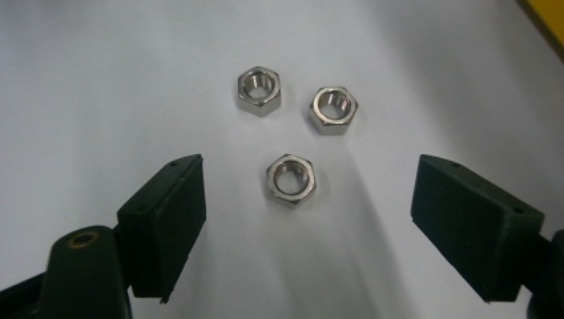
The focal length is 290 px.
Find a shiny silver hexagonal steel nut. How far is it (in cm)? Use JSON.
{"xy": [260, 80], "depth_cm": 14.6}
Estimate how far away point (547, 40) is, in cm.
16.0
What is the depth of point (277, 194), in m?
0.123
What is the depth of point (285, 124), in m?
0.146
